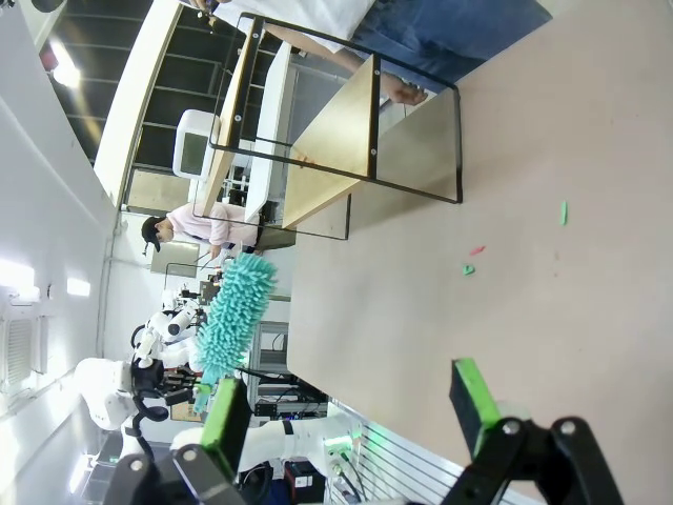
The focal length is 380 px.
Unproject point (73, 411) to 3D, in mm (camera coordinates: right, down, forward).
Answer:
(-3221, 1851, 3558)

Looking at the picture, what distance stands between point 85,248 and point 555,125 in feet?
16.198

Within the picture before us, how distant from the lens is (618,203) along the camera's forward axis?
305 millimetres

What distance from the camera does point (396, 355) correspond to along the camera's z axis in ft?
2.121

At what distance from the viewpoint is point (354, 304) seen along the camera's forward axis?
82.6cm

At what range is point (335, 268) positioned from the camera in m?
0.936

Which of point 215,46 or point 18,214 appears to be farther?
point 215,46

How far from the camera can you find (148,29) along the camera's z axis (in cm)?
484.4

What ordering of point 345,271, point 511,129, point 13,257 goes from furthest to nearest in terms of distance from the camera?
1. point 13,257
2. point 345,271
3. point 511,129

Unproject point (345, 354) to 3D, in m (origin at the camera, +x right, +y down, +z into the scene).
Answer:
(0.018, 0.210, 0.832)

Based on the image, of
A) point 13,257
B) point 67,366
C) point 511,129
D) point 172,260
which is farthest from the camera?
point 172,260

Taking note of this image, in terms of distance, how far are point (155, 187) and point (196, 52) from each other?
2.465m

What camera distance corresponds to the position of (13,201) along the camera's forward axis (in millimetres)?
2025

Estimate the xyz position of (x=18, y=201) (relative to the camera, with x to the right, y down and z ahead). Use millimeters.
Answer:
(-2411, -442, 2110)

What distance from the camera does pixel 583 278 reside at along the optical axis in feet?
1.115

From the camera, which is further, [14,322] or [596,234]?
[14,322]

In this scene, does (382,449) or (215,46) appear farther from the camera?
(215,46)

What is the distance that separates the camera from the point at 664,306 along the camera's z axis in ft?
0.814

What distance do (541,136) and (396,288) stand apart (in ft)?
1.208

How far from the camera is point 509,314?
43.2 centimetres

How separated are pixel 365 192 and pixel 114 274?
5.613 meters

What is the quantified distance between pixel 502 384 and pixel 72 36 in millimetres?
6832

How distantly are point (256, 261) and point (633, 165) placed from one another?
0.618 meters
